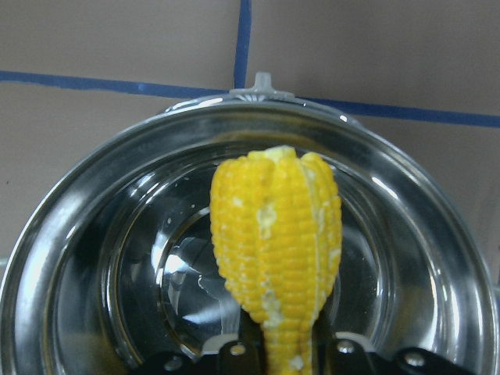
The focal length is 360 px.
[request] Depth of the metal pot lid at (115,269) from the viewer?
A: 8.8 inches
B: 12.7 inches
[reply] A: 8.8 inches
